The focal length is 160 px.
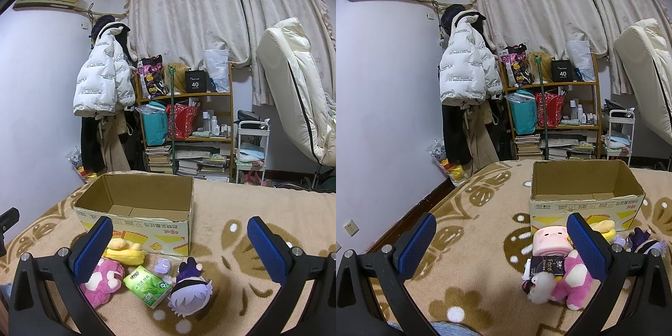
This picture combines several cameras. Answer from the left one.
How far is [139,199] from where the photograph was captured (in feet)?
1.362

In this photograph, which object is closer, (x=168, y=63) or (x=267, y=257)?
(x=267, y=257)

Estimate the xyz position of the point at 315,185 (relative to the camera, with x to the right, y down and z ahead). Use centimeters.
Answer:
(101.0, 11.6, 74.2)

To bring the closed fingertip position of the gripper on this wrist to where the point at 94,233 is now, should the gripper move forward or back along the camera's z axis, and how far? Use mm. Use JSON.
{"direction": "back", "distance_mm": 48}

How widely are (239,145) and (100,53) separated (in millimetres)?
1098

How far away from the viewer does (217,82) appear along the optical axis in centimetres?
90.4

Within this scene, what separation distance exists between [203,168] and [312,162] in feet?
3.404

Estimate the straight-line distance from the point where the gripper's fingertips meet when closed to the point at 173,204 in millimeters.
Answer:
276

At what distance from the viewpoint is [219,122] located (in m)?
1.203

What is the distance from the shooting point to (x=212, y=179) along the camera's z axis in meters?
1.177

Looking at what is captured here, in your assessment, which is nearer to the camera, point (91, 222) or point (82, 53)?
point (91, 222)

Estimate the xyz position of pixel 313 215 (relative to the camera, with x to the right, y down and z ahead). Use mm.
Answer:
(404, 132, 291)

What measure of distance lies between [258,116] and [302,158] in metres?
0.653

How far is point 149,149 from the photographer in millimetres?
1222

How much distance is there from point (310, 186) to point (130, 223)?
1.206 m

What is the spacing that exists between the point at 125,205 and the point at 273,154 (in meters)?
1.271

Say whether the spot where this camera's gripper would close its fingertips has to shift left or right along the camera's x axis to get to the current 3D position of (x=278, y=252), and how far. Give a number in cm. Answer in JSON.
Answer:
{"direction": "right", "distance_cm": 4.3}

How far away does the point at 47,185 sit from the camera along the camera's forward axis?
101.1cm

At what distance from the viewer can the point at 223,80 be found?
88.3 cm

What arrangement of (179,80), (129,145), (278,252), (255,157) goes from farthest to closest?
1. (129,145)
2. (179,80)
3. (255,157)
4. (278,252)

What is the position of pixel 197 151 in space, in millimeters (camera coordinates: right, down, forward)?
(219, -128, 1180)

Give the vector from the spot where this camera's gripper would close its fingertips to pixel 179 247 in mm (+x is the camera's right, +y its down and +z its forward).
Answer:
(9, 110, 145)

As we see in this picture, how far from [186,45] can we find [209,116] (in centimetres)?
62.9

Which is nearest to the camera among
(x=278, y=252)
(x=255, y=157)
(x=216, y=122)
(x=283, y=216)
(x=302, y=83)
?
(x=278, y=252)

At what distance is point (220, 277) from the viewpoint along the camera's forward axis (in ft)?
0.752

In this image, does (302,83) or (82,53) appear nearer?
(302,83)

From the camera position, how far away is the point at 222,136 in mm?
1065
